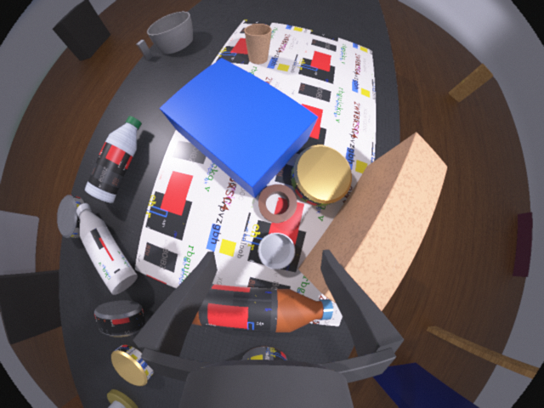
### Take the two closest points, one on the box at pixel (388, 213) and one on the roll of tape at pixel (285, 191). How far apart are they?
approx. 0.054 m

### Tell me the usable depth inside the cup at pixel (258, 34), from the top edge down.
approx. 0.072 m

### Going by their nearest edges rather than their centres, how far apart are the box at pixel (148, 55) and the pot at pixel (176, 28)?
approx. 0.014 m

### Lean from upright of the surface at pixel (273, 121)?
approx. 90°

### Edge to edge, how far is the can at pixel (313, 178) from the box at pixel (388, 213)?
approx. 0.012 m

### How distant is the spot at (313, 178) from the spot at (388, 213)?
approx. 0.120 m

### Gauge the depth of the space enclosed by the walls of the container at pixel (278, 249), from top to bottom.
approx. 0.024 m

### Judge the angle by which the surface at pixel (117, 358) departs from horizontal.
approx. 1°

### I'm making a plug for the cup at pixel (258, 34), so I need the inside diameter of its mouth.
approx. 0.045 m

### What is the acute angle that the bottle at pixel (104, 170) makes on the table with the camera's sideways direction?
approx. 68°

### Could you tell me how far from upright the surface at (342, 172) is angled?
approx. 90°

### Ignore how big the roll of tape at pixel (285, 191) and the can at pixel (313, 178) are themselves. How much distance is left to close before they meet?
approx. 0.006 m

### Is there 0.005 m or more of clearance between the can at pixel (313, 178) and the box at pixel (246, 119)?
yes

